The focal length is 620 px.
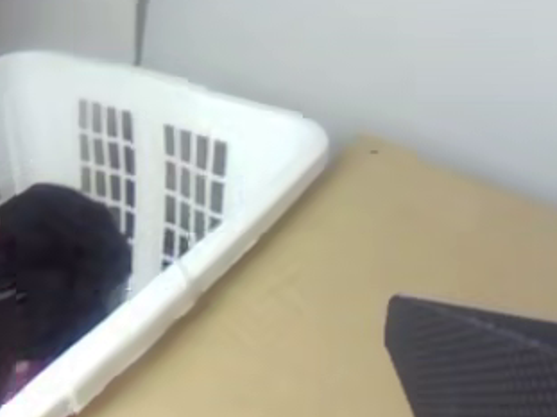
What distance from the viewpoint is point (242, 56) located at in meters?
0.751

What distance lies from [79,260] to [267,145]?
271mm

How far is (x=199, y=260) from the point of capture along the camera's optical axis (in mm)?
412

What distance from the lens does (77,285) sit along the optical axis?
2.153ft

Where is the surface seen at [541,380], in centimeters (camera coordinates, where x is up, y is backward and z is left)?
(-2.1, -7.0, -3.3)

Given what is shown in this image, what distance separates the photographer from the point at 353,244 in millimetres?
481

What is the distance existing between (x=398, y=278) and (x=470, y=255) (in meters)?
0.077

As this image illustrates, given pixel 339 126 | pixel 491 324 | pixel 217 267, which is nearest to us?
pixel 491 324

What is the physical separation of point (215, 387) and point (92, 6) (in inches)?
26.23

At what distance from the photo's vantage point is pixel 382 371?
0.381m

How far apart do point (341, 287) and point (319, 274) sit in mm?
19

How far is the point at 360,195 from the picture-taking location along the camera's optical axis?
0.536 m

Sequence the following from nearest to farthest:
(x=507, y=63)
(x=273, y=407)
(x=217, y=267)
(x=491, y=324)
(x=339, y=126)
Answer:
(x=491, y=324), (x=273, y=407), (x=217, y=267), (x=507, y=63), (x=339, y=126)

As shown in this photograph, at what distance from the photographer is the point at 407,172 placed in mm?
578

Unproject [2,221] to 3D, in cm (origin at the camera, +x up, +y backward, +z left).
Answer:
(-1.8, -66.8, 31.9)

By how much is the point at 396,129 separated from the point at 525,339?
63.5 centimetres

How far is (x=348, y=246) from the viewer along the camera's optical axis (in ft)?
1.567

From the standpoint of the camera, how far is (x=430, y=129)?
0.669 meters

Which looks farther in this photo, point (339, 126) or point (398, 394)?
point (339, 126)

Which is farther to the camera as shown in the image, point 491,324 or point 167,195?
point 167,195

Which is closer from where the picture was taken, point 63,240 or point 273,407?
point 273,407

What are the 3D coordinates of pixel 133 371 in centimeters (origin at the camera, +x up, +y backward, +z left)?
(-9.8, -35.2, 8.4)

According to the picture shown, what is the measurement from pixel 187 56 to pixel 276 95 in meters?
0.140
